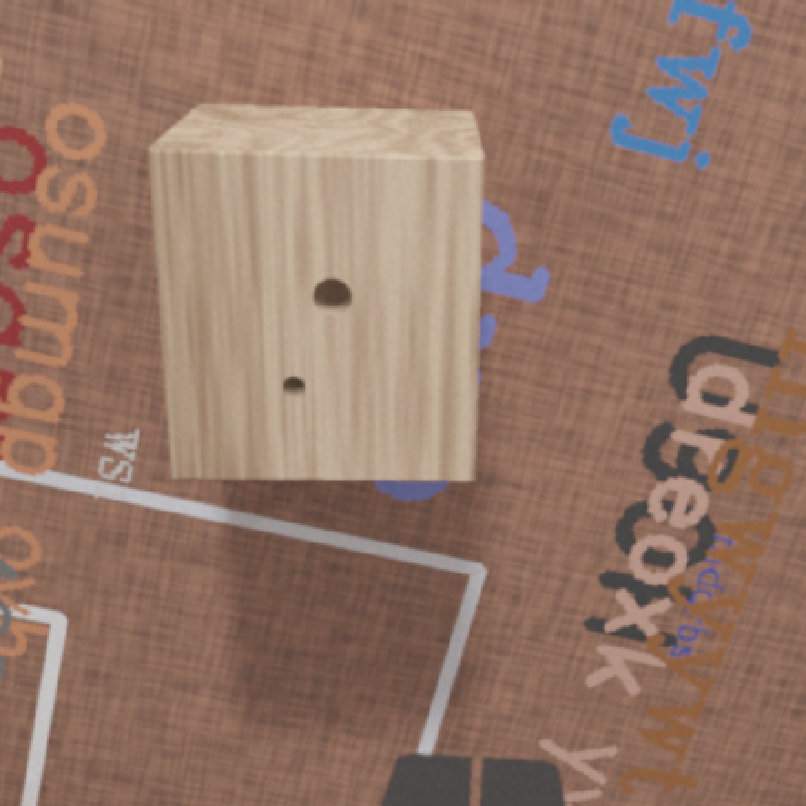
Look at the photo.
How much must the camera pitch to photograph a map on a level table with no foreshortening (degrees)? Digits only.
21

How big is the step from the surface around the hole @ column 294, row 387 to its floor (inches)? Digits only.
0.2

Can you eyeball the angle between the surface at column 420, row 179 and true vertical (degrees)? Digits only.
90

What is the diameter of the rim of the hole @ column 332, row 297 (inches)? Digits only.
0.3

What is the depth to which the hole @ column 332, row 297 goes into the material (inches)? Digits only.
0.3

